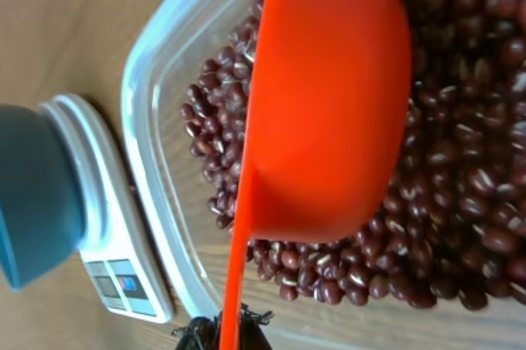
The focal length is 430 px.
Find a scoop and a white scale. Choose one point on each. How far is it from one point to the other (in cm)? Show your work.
Scoop: at (332, 67), depth ~ 9.1 cm
White scale: at (121, 265), depth ~ 38.2 cm
Difference in the image plane ~ 15.5 cm
Depth difference = 38.2 - 9.1 = 29.1 cm
Total distance = sqrt(difference in the image plane**2 + depth difference**2) = sqrt(15.5**2 + 29.1**2) = 33.0 cm
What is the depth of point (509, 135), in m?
0.10
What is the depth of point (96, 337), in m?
0.62
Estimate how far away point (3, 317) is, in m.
1.05
